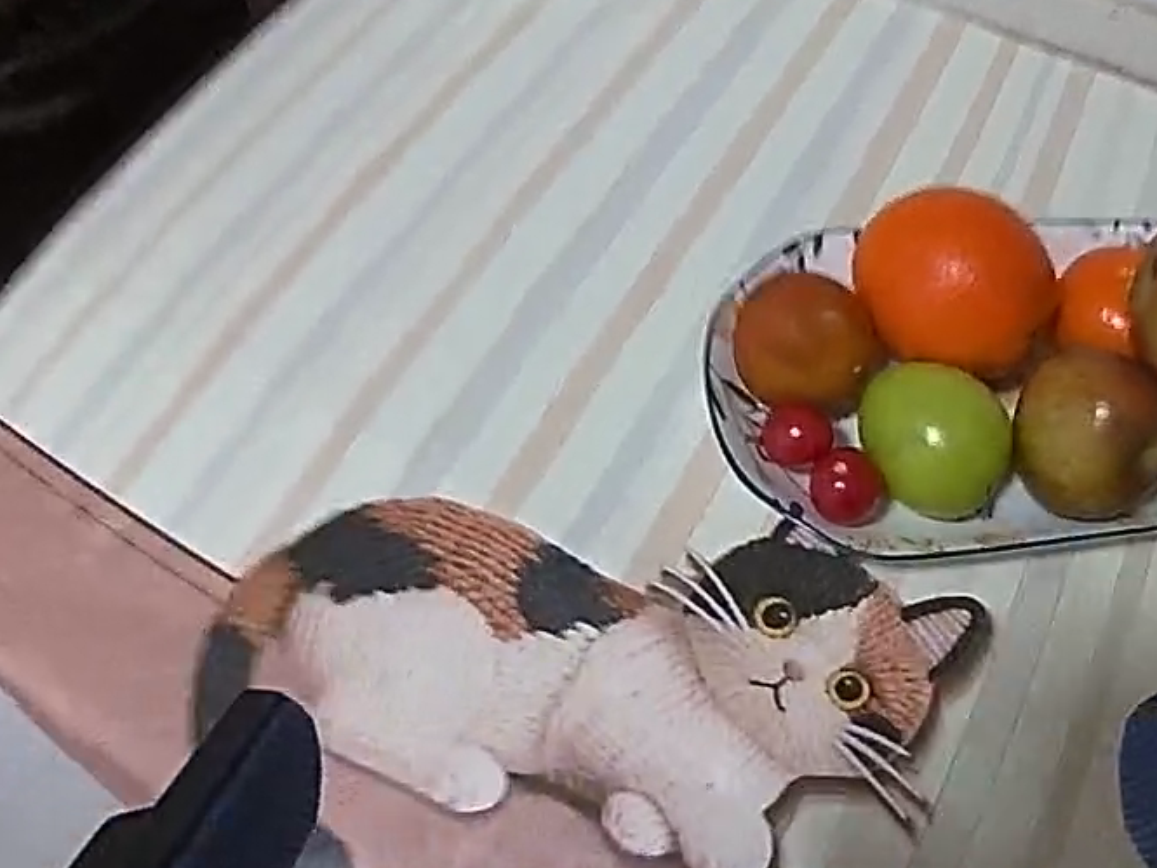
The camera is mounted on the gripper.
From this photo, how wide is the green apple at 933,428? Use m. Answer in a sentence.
To grasp the green apple at 933,428, the gripper must open about 0.055 m.
